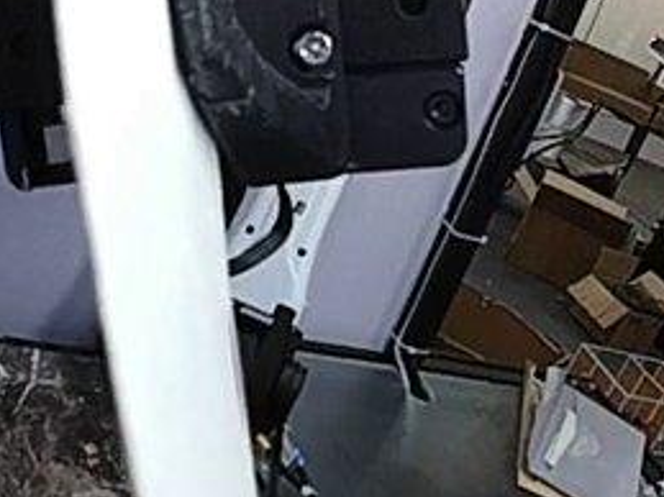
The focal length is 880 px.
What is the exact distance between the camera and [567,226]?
144.79 inches

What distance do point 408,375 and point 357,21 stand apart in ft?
2.263

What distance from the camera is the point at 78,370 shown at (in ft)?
2.196

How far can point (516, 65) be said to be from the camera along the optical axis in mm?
752

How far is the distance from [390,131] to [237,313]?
1.172 feet

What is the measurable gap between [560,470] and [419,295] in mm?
212

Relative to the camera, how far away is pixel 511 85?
2.483 feet

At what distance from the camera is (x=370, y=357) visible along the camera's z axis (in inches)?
33.95

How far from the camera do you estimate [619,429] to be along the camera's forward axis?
90.1cm

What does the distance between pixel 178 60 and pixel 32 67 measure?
3.40 inches

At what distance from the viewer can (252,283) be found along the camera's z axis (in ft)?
1.714

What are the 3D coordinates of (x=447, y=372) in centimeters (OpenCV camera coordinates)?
(11.9, 12.6, 89.5)

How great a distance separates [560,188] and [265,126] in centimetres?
368.0

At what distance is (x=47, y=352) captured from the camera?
0.676 metres

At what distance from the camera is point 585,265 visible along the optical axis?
3709 mm

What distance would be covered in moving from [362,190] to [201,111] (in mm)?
676

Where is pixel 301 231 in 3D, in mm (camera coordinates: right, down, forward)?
(-18, -10, 528)

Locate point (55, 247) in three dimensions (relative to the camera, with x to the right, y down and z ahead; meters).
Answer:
(-0.230, -0.004, 0.712)
